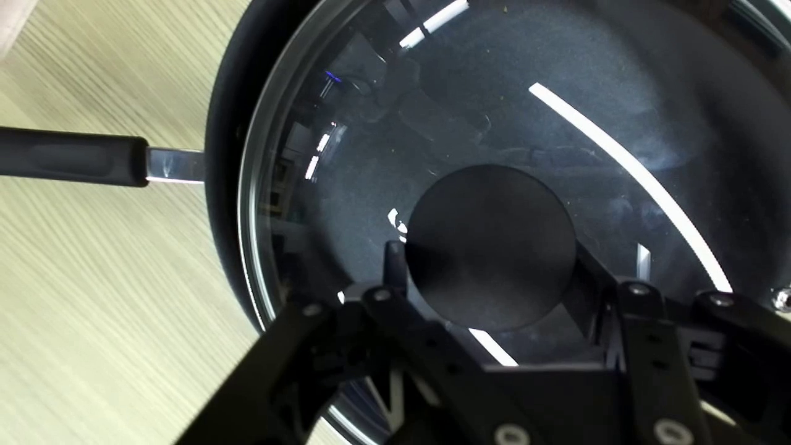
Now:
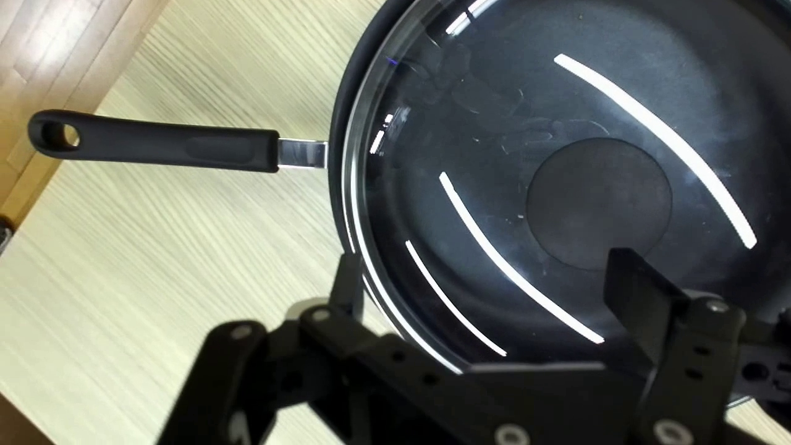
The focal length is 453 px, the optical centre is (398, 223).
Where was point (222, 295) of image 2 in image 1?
[119, 318]
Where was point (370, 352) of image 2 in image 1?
on the gripper
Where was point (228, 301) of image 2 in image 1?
[126, 325]
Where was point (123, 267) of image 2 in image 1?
[12, 284]
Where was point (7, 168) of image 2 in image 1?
out of view
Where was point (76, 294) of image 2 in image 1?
out of view
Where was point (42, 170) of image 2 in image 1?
hidden
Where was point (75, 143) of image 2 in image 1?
out of view
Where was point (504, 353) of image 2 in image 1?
hidden
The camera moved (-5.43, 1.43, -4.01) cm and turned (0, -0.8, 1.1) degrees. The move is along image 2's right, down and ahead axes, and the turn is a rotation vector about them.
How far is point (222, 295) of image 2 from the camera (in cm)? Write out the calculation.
Match in image 1: (119, 318)
Lens distortion: small
Without the rotation = (119, 318) rotated by (0, 0.8, -1.1) degrees = (130, 322)
Parallax in x = 130 - 222 = -92 px
Pixels from centre = 130 - 398 = -268 px
Depth = (focal length * move right - pixels from centre * move ahead) / parallax = (453 * (-5.43) - (-268) * (-4.01)) / (-92) = (-2459.79 - 1074.68) / (-92) = -3534.47 / (-92) = 38.4 cm
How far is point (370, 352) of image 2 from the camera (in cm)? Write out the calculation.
Match in image 1: it moves with the camera, so can't triangulate
Estimated depth: about 9.4 cm
